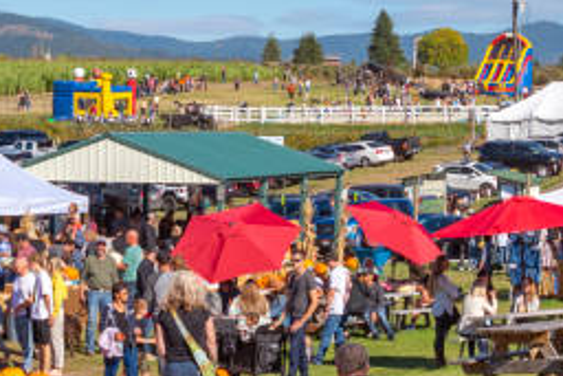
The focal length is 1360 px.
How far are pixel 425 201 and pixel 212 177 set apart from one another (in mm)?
15320

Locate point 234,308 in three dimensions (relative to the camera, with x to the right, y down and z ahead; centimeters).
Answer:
(-73, 186, 2099)

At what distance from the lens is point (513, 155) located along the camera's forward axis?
56086mm

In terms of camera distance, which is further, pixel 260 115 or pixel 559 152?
pixel 260 115

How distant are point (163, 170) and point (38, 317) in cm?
1021

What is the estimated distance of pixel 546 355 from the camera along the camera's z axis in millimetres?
14895

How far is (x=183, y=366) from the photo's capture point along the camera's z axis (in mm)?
11631

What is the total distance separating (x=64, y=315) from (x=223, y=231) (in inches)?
163

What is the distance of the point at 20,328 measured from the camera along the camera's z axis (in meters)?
18.9

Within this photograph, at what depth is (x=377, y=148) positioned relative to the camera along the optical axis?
2391 inches

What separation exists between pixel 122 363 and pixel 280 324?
208cm

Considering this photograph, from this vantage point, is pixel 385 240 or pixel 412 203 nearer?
pixel 385 240

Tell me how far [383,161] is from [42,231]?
106 ft

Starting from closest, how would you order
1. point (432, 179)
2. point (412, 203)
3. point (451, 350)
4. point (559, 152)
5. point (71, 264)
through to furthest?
point (451, 350) → point (71, 264) → point (412, 203) → point (432, 179) → point (559, 152)

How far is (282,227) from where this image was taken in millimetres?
18309

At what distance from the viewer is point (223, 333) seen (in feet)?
51.7

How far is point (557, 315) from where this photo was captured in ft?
65.7

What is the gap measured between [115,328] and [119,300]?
0.44 meters

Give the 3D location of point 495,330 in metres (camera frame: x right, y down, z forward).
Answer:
(2.42, 1.61, 15.29)

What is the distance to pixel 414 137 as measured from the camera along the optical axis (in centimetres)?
6561

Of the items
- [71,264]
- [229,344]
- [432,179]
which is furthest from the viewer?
[432,179]

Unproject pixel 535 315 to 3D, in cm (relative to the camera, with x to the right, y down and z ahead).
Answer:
(325, 163, 1735)

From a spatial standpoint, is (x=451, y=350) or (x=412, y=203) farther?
(x=412, y=203)
